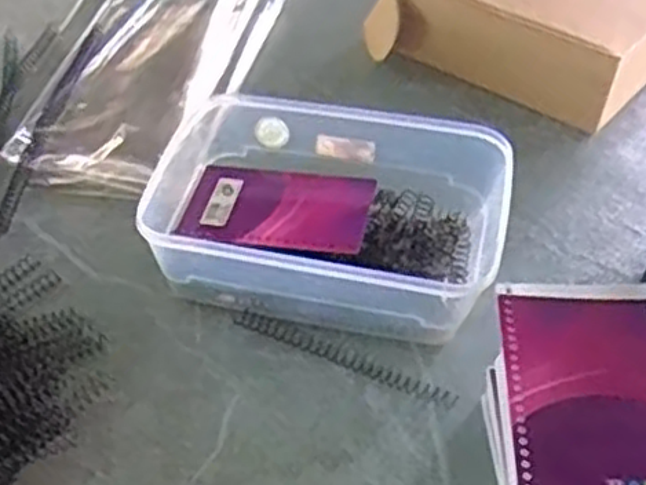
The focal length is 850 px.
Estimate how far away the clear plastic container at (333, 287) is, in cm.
61.2
